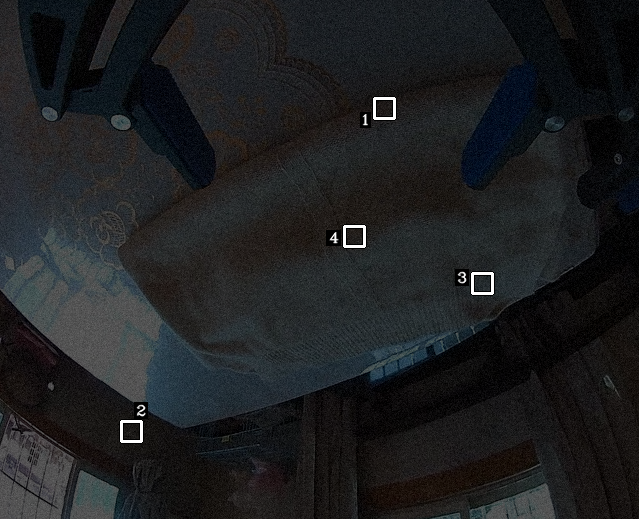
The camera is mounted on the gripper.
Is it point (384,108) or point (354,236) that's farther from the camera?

point (354,236)

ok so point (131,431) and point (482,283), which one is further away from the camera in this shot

point (131,431)

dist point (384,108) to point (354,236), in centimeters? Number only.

12.3

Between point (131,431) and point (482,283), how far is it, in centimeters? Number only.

274.3

